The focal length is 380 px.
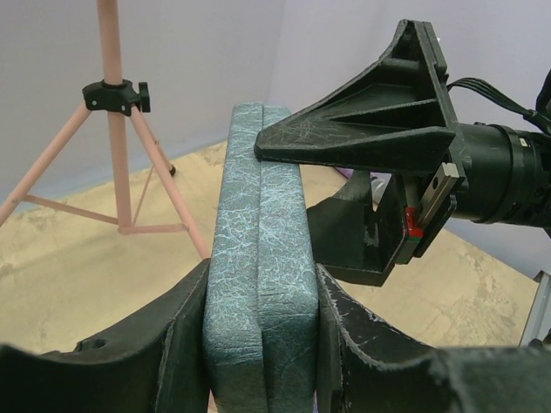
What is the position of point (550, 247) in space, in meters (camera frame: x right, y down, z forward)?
(0.519, 0.078, 0.686)

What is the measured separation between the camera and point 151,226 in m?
0.511

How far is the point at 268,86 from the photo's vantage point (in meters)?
0.979

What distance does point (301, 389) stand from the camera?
0.112 metres

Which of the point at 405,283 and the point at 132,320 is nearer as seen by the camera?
the point at 132,320

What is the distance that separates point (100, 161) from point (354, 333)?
2.363ft

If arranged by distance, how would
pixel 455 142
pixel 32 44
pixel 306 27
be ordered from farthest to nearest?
pixel 306 27
pixel 32 44
pixel 455 142

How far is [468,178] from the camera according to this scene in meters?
0.193

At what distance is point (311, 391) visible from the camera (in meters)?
0.114

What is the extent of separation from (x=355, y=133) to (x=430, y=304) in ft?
1.728

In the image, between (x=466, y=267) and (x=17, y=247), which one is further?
(x=466, y=267)

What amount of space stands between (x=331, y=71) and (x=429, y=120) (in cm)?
74.3

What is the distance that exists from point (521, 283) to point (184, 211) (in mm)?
632

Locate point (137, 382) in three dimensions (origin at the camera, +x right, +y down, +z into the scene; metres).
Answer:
(-0.023, 0.029, 0.062)

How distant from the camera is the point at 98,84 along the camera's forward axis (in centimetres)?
42.1

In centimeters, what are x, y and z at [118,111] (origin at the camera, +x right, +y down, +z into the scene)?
(-18.1, -10.9, 43.6)

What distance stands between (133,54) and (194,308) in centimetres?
65.9

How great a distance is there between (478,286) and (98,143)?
2.402 ft

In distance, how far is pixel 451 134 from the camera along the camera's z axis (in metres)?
0.146

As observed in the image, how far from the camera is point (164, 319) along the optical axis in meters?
0.088

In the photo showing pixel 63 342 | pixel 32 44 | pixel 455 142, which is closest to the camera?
pixel 455 142

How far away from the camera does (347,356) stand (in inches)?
2.67

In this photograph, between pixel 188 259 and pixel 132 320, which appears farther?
pixel 188 259
